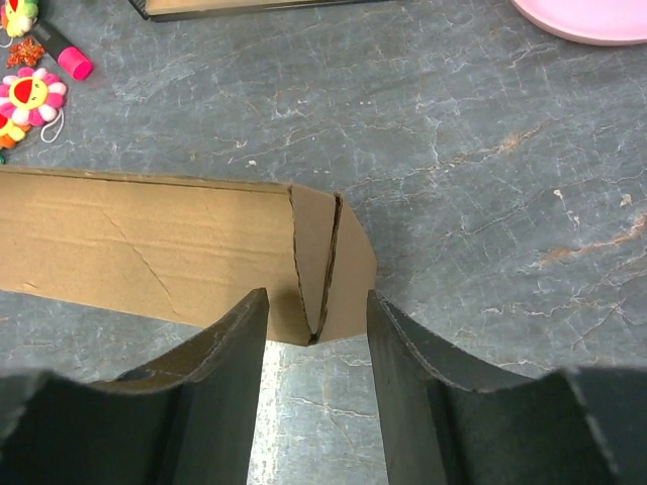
I want to know the distance between the gripper fingertips and the pink plate at [598, 22]. I need it in inches. Round it. Reply in plain English. Answer: Roughly 14 inches.
whats the distance to the box at [158, 247] from the gripper fingers
I need it in inches. Round it. Reply in plain English. Answer: Close to 3 inches.
